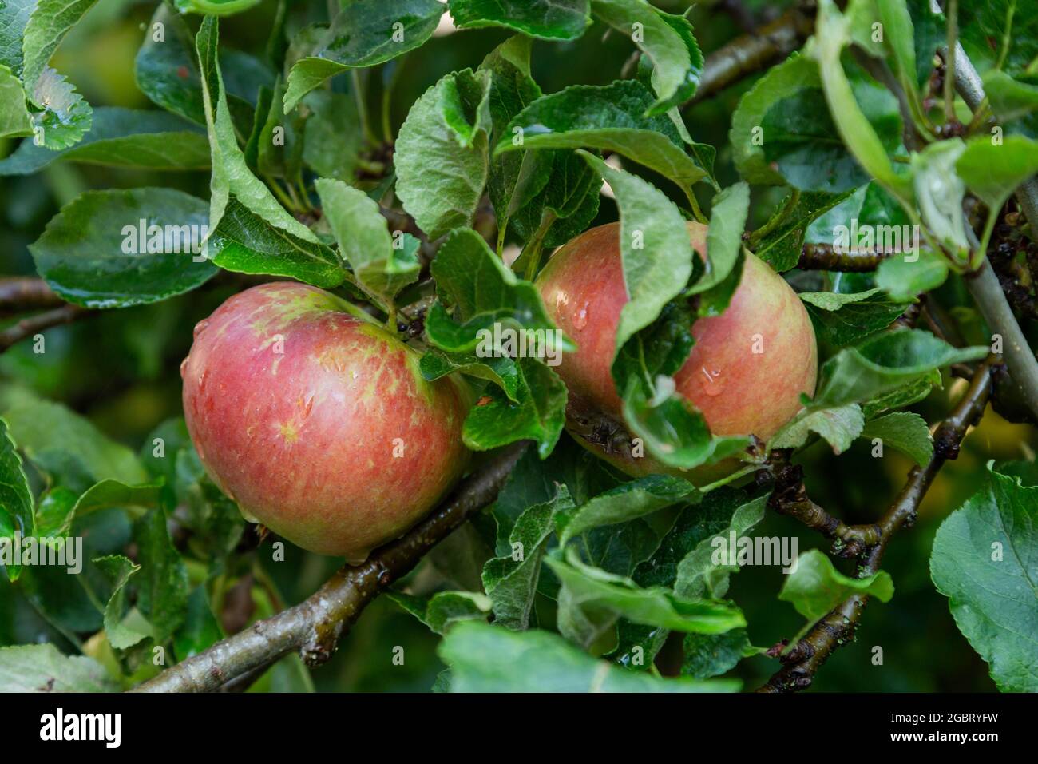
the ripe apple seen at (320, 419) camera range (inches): 14.5
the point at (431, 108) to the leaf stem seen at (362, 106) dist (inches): 5.9
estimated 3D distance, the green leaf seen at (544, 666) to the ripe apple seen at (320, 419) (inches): 3.7
